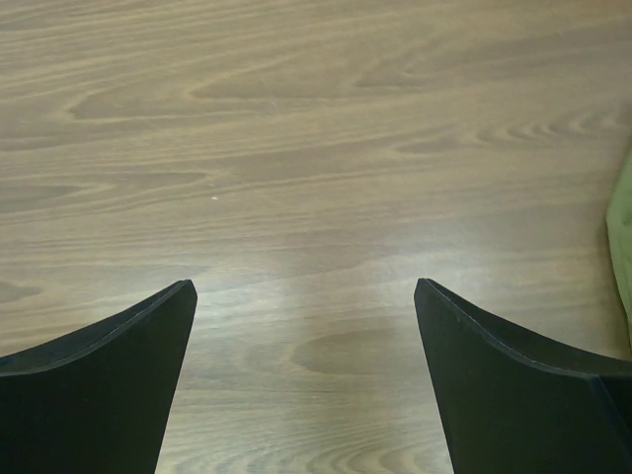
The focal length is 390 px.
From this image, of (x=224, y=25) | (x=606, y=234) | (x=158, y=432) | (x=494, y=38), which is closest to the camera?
(x=158, y=432)

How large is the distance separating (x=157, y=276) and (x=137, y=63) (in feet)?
0.610

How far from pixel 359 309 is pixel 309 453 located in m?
0.099

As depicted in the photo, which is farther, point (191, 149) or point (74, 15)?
point (74, 15)

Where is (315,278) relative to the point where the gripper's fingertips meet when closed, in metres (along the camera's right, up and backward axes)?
(0.004, -0.008, -0.124)

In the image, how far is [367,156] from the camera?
28.7 centimetres

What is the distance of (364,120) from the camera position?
0.293 meters

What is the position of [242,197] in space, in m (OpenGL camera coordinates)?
(-0.057, 0.031, -0.291)

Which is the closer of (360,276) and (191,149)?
(360,276)

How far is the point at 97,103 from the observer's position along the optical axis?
0.324 meters

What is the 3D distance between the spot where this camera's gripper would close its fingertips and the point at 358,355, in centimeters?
12.8

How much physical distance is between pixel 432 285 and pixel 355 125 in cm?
19.0

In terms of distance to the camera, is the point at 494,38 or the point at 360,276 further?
the point at 494,38

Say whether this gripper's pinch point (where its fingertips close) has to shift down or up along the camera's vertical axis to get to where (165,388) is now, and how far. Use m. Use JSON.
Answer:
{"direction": "down", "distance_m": 0.027}

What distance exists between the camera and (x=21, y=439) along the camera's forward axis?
64 mm

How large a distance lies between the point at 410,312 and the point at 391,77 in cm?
17.8

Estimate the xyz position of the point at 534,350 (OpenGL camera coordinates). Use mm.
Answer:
(45, -23, -79)

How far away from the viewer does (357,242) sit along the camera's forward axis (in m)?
0.275

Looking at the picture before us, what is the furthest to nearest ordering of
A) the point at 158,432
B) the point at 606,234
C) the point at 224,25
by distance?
1. the point at 224,25
2. the point at 606,234
3. the point at 158,432

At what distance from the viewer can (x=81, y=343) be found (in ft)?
0.289

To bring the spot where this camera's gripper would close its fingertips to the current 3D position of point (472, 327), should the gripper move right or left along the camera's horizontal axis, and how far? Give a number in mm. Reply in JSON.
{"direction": "right", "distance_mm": 44}

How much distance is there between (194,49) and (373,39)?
0.150 meters

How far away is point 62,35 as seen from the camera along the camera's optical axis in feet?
1.128

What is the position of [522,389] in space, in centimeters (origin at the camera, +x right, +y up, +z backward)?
(3.8, -2.8, -7.1)

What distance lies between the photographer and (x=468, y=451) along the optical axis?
0.323 ft

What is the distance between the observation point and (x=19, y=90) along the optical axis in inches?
13.25

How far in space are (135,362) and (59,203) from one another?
0.880 ft
